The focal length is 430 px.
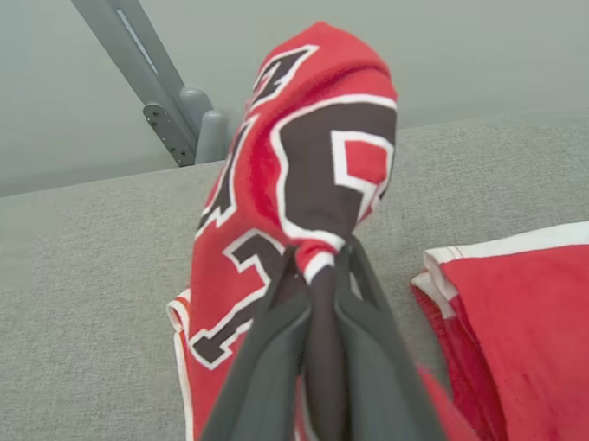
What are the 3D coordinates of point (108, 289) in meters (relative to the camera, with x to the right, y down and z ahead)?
(-0.130, 0.048, 0.302)

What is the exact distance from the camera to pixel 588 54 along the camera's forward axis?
1.807 feet

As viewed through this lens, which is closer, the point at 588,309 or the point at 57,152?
the point at 588,309

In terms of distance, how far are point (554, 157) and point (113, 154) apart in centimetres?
63.4

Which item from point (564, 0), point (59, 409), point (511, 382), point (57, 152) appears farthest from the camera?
point (57, 152)

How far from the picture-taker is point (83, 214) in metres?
0.357

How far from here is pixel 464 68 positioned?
1.857ft

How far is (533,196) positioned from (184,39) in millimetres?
431

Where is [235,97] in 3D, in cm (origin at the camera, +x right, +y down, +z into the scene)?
(-8.3, -17.5, 60.2)

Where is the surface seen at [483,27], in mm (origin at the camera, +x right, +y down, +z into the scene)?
(234, -239, 510)

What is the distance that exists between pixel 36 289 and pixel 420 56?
1.635ft

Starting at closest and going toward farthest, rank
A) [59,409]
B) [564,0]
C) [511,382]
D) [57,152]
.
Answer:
[511,382]
[59,409]
[564,0]
[57,152]

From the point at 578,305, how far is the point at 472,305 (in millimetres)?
55

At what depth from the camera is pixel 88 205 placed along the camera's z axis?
363 millimetres

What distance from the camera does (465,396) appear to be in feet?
0.684

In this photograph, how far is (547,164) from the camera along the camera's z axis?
30.3cm

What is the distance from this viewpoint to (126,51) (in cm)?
53.1

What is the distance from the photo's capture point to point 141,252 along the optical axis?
315 mm

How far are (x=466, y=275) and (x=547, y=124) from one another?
0.195 m

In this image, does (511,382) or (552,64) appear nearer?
(511,382)

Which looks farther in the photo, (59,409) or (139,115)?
(139,115)

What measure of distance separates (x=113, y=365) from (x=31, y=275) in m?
0.114

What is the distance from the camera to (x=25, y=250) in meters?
0.344
